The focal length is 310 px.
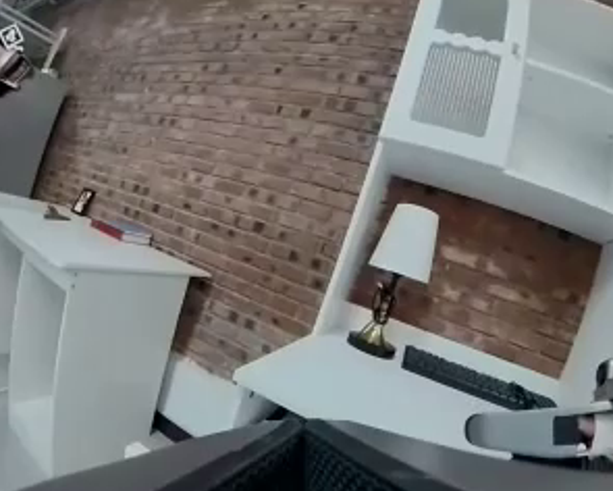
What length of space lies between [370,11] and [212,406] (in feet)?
5.697

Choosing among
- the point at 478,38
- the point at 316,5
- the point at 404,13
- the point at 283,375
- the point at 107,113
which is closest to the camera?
the point at 283,375

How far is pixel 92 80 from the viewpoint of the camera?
1663mm

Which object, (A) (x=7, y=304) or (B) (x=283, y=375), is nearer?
(B) (x=283, y=375)

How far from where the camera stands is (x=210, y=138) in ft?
4.215

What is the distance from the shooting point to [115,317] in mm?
821

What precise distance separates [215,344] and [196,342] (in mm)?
91

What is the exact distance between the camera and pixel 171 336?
1084 millimetres

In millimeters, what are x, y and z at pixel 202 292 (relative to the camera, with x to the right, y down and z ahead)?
(-416, 185, 1208)

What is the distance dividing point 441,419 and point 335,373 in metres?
0.201

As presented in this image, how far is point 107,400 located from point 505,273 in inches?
53.02

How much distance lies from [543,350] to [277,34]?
158.3 centimetres

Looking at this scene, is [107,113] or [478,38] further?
[107,113]

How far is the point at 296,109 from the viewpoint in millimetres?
1176

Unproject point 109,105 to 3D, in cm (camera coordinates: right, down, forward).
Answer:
(-112.1, -82.3, 155.8)

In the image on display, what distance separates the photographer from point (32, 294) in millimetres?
815

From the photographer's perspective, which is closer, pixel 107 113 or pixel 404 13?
pixel 404 13

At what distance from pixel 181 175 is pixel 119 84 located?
85.7 cm

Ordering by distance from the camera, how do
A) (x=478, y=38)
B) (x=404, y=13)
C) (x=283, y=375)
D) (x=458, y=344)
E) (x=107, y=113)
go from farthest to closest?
(x=107, y=113)
(x=404, y=13)
(x=458, y=344)
(x=478, y=38)
(x=283, y=375)

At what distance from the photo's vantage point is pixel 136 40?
1572 mm

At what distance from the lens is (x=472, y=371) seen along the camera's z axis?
2.382 feet

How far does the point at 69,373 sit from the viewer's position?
2.306 feet

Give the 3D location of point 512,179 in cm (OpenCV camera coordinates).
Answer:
(48.2, -16.0, 66.3)
